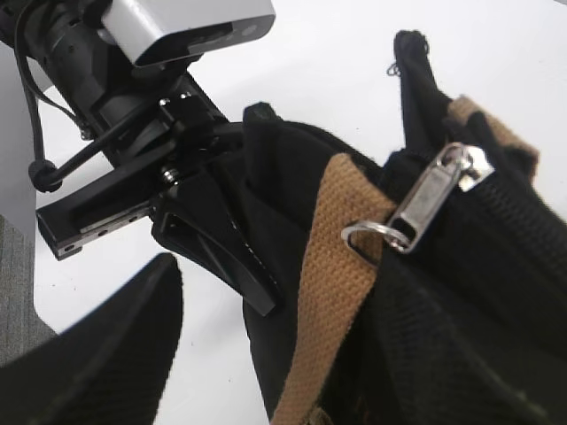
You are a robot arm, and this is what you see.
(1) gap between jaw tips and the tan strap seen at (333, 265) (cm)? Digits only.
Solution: 3.8
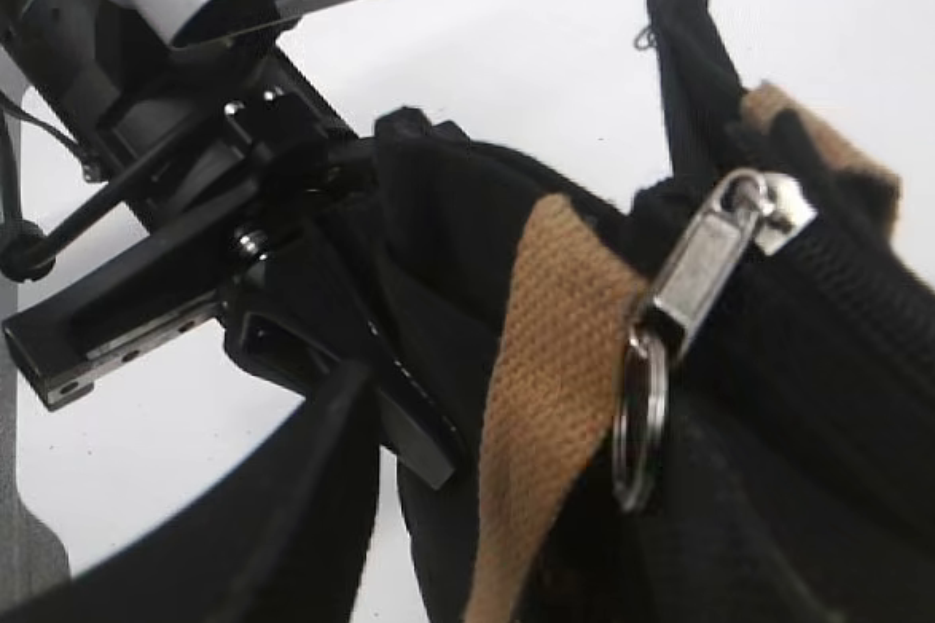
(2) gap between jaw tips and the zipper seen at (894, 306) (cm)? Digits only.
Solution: 5.8
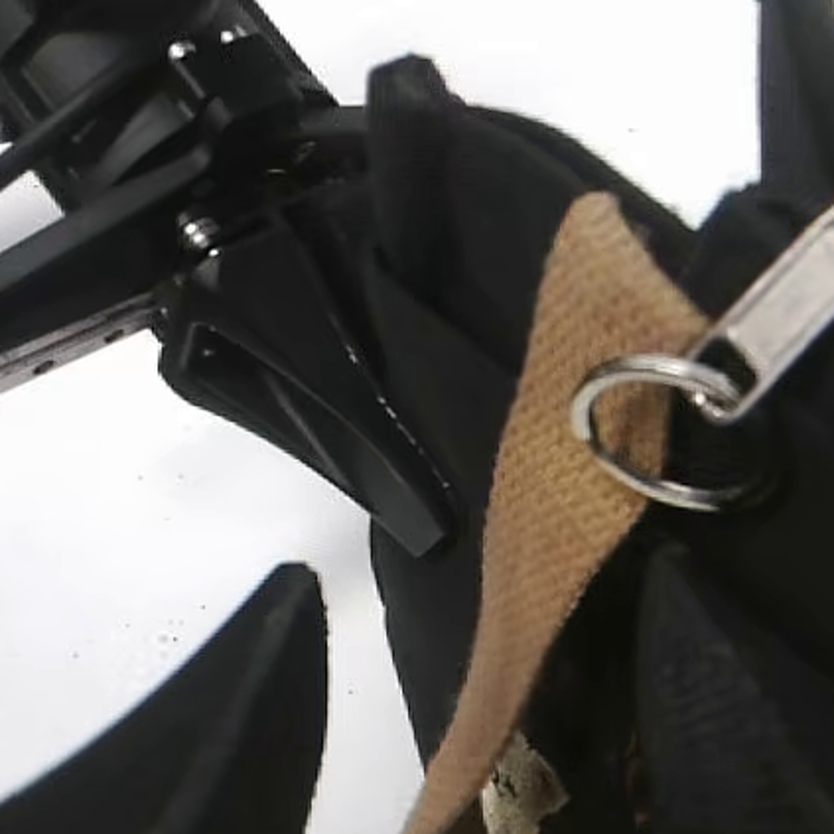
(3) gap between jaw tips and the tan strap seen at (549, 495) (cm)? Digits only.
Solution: 3.5
